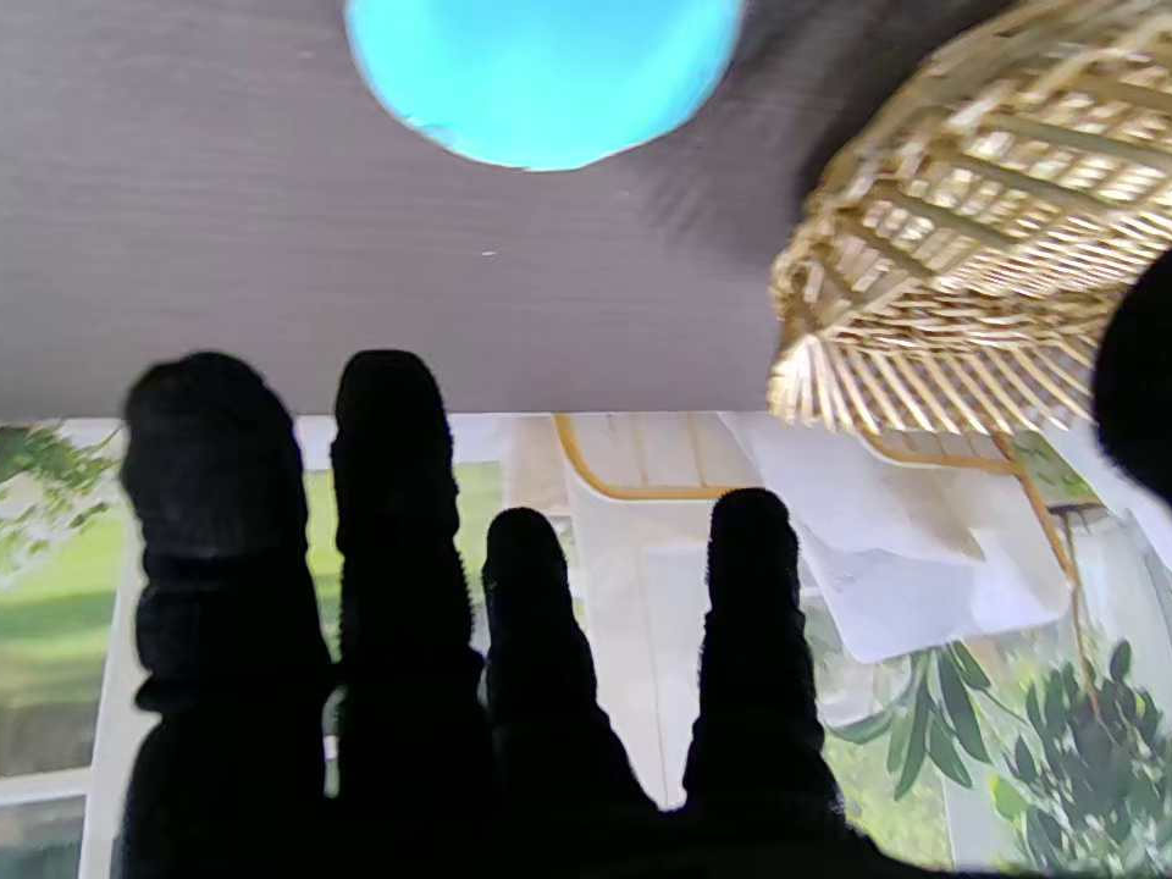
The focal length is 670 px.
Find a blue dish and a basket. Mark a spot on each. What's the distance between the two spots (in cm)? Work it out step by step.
Blue dish: pixel (541, 72), depth ≈ 15.8 cm
Basket: pixel (1011, 233), depth ≈ 14.7 cm
Offset across the image ≈ 11.2 cm
Depth offset = 15.8 - 14.7 = 1.1 cm
Distance = √(offset across the image² + depth offset²) = √(11.2² + 1.1²) = 11.3 cm
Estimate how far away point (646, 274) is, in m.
0.30
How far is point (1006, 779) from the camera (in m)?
0.60
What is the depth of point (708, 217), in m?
0.26
